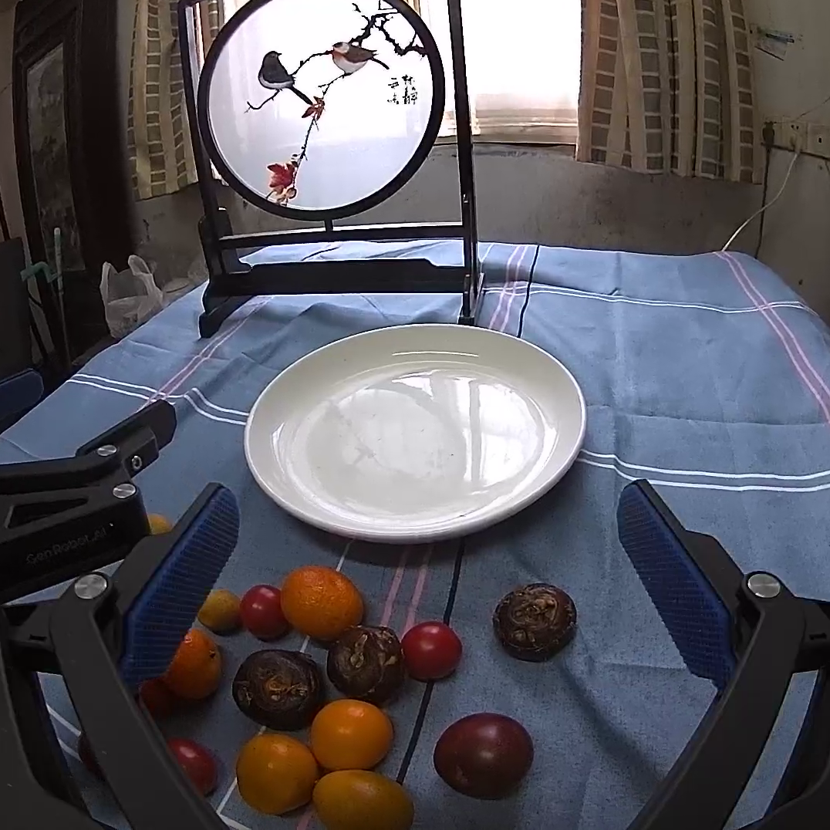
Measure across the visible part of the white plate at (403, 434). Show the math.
Real span ≈ 24.4 cm
Edge pixels: (245, 449), (586, 418)
Span in pixels = √((586 - 245)² + (449 - 418)²) = 342 px
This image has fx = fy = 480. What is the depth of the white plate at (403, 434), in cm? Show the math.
Distance = focal length · real span / span in pixels = 480 · 24.4 / 342 = 34.2 cm
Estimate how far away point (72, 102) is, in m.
1.085
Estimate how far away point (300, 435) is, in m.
0.368
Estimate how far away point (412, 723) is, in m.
0.176
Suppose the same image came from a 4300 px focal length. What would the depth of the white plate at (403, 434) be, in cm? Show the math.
Distance = focal length · real span / span in pixels = 4300 · 24.4 / 342 = 306.8 cm
